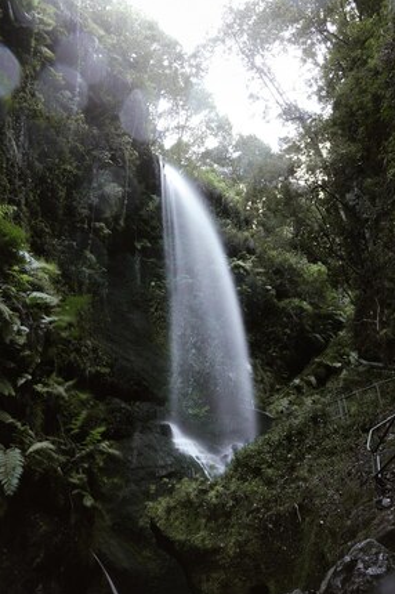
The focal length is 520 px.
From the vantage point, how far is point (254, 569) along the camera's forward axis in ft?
23.4

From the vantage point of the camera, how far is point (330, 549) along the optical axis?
235 inches

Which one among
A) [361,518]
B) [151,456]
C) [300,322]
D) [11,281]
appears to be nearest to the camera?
[361,518]

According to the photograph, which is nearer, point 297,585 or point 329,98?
point 297,585

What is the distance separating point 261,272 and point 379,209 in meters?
7.98

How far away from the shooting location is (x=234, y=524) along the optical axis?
7802 mm

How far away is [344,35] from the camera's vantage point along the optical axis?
13.2 m

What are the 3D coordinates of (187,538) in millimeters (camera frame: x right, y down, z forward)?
(-167, 3684, 8086)

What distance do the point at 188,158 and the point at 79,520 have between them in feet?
54.1

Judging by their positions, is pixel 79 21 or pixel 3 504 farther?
pixel 79 21

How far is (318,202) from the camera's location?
1309 cm

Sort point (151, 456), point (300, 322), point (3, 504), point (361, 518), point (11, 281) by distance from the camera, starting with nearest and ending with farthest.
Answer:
point (361, 518) < point (3, 504) < point (11, 281) < point (151, 456) < point (300, 322)

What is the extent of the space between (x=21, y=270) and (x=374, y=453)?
19.2 ft

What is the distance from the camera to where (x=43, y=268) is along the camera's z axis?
29.7ft

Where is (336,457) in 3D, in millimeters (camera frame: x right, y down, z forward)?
(2053, 2390, 7979)

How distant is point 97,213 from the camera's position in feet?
46.4

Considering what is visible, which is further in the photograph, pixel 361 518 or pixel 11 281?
pixel 11 281

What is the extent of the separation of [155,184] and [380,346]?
9708 millimetres

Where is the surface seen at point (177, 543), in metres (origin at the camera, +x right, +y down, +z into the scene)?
(-0.32, 3.78, 8.10)

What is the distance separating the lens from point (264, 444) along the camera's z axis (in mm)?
9610

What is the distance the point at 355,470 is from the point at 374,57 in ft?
25.4

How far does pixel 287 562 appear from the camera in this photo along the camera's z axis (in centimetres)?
681

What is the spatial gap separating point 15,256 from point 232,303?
10.7 meters
